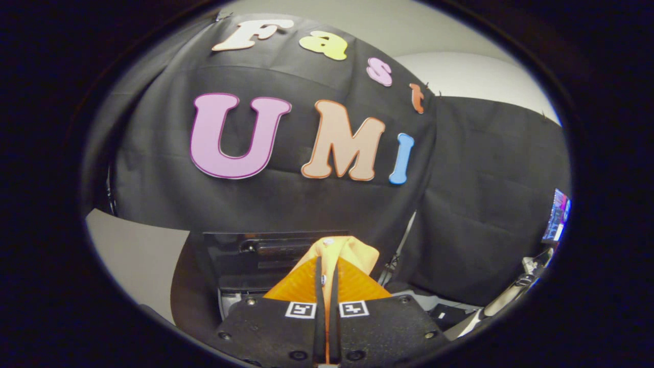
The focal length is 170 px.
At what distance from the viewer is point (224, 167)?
1.352 ft

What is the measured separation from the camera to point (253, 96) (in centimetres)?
38.7

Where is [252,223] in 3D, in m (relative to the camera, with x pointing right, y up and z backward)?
(-0.252, -0.120, -0.491)

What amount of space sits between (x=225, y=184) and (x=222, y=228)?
16.3 centimetres

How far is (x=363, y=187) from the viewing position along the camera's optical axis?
2.236 ft

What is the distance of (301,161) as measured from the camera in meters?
0.524

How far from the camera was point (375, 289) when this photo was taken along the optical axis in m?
0.086

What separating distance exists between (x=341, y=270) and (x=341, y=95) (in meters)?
0.624

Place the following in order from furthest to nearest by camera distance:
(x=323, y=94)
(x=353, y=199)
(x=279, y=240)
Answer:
(x=353, y=199), (x=323, y=94), (x=279, y=240)

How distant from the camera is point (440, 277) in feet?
2.692

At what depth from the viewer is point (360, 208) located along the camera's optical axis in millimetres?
703

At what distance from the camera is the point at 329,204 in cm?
61.7

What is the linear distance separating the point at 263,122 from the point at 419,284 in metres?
1.456

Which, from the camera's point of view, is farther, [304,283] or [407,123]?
[407,123]

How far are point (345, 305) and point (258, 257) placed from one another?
1.067 ft

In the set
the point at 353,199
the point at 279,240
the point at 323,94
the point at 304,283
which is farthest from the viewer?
the point at 353,199

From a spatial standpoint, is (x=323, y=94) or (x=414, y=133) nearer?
(x=323, y=94)

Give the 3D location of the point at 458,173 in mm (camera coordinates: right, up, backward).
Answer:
(809, 125, -832)

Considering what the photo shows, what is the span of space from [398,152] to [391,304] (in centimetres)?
79.6

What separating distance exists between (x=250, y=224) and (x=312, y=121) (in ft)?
1.424

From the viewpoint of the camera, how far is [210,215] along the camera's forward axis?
0.415 m

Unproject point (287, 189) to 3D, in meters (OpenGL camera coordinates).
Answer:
(-0.136, 0.005, -0.527)

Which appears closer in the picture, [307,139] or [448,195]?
[307,139]
